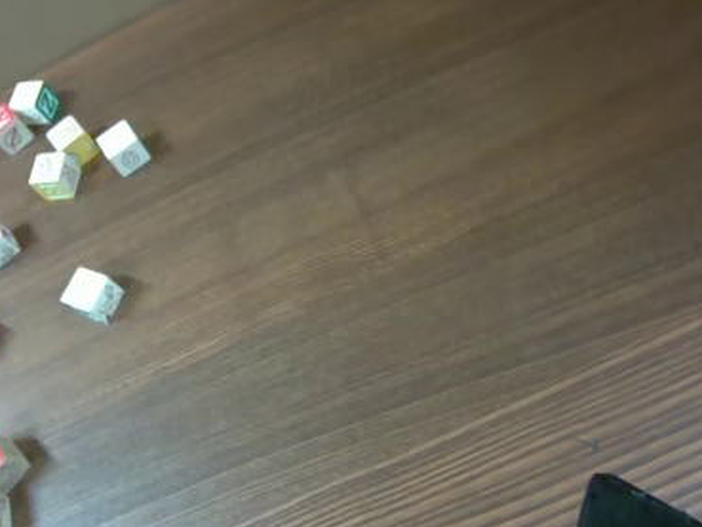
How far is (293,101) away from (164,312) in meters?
0.214

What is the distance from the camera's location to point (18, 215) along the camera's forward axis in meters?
0.533

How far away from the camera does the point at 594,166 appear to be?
0.458 meters

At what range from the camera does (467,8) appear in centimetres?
54.7

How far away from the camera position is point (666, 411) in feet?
1.236

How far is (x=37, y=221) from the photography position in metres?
0.525

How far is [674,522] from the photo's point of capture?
3.12 inches

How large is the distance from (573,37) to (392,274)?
24.7cm

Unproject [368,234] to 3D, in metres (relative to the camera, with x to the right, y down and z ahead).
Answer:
(0.011, -0.021, 0.463)

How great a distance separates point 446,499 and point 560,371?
0.106 meters

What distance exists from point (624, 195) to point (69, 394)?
0.424m

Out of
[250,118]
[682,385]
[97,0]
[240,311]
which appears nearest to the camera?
[682,385]

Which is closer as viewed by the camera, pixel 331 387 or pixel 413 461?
pixel 413 461

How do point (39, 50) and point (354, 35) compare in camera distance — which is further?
point (39, 50)

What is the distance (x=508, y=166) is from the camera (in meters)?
0.469

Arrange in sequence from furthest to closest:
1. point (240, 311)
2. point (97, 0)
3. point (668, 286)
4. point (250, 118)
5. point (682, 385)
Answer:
point (97, 0), point (250, 118), point (240, 311), point (668, 286), point (682, 385)

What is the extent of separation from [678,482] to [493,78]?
1.031 feet

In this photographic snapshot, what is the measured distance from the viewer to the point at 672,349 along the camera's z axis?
15.43 inches

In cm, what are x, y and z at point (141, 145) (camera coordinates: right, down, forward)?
(-18.0, -10.2, 51.6)

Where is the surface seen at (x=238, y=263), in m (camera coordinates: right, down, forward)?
(-0.087, 0.000, 0.470)

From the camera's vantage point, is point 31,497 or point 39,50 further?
point 39,50

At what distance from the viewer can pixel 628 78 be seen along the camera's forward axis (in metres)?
0.487

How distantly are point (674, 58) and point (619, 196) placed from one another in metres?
0.128
